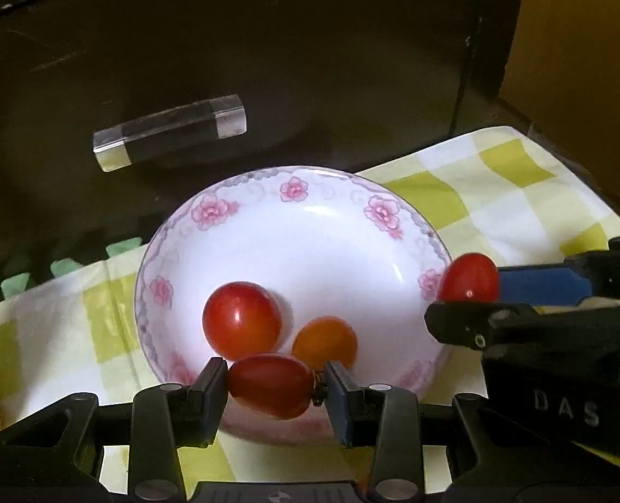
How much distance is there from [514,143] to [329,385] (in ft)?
1.075

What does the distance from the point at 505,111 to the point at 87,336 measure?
948 millimetres

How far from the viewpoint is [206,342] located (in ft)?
0.736

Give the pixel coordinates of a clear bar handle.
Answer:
(171,133)

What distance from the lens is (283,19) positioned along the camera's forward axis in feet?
0.697

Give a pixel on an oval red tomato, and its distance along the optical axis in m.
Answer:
[272, 385], 0.140 m

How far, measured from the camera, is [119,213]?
264 millimetres

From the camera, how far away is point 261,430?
178 mm

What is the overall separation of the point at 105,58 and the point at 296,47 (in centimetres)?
11.4

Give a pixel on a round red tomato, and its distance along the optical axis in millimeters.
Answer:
(242, 321), 200 millimeters

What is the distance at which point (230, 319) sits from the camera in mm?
199

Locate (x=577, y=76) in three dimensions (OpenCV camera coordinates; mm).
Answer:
(527, -347, 618)

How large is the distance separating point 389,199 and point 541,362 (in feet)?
0.609

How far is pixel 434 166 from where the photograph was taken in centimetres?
32.9

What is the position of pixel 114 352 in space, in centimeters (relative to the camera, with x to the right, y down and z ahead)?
(-12.0, 6.2, 22.7)

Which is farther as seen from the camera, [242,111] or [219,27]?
[242,111]

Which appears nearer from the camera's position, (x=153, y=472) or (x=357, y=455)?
(x=153, y=472)

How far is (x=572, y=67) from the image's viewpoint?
62.2 cm

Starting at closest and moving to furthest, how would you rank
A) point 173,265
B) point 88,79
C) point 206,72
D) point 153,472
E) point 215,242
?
point 153,472 < point 88,79 < point 206,72 < point 173,265 < point 215,242

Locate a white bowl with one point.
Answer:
(307, 234)

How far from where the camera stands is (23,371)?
0.689 ft

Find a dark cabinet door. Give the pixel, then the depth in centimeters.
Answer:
(225, 70), 22.4 centimeters

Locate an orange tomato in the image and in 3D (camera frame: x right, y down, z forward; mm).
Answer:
(324, 343), at (7, 46, 203)
